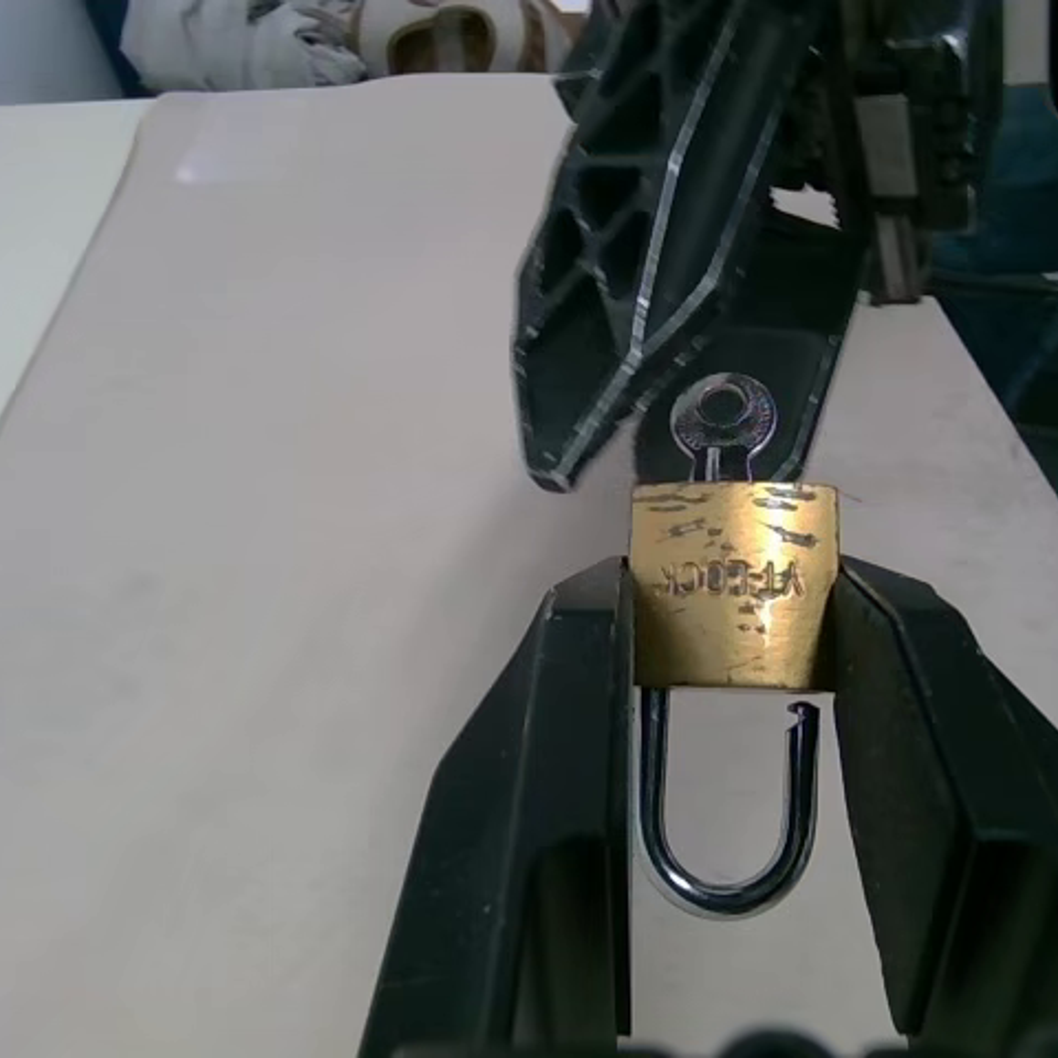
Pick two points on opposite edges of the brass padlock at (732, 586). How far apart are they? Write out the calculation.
Actual size ≈ 2.3 cm
Edges: (731, 685), (735, 483)
Size in pixels = √((735 − 731)² + (685 − 483)²) = 202 px
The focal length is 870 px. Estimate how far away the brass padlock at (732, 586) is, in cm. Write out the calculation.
Depth = focal length × actual size ÷ size in pixels = 870 × 2.3 ÷ 202 = 9.9 cm
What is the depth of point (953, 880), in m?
0.064
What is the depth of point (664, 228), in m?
0.092
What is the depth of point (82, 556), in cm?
26.4
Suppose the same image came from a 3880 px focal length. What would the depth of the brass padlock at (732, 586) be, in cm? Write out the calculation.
Depth = focal length × actual size ÷ size in pixels = 3880 × 2.3 ÷ 202 = 44.2 cm
